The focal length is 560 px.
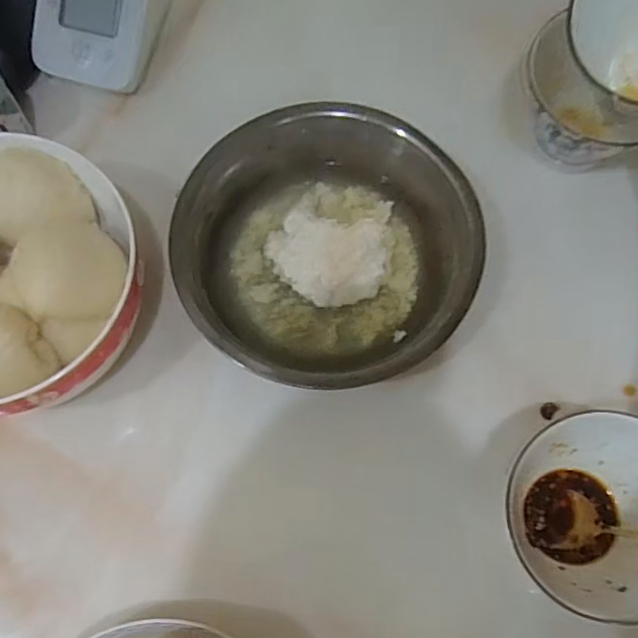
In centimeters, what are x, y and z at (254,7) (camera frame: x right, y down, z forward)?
(-6.3, -28.9, 58.0)

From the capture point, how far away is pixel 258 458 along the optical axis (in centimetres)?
41.8

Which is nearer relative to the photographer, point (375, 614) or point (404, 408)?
point (375, 614)

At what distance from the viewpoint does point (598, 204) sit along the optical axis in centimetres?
49.8

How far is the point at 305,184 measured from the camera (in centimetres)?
49.1

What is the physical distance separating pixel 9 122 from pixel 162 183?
0.129 meters

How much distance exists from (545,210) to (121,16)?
391 millimetres

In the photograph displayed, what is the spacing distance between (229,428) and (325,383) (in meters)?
0.092

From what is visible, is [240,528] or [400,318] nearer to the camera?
[240,528]

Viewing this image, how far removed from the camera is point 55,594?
14.87 inches

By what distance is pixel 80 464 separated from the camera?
410 millimetres

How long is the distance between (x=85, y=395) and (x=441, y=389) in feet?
0.914

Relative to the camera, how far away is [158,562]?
1.279 feet

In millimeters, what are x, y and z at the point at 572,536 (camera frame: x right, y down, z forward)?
(175, 151, 384)

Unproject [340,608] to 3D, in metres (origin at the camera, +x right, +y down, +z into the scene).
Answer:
(0.016, 0.211, 0.389)

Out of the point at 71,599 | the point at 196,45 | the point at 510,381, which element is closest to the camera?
the point at 71,599

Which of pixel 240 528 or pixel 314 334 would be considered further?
pixel 314 334

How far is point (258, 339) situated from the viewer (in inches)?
17.46

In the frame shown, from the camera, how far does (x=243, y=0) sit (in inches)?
22.89

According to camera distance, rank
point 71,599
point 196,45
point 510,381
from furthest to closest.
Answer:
point 196,45 > point 510,381 > point 71,599

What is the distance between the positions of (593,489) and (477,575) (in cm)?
10.1

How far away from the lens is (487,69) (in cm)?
53.6

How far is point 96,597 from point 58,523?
2.44 inches
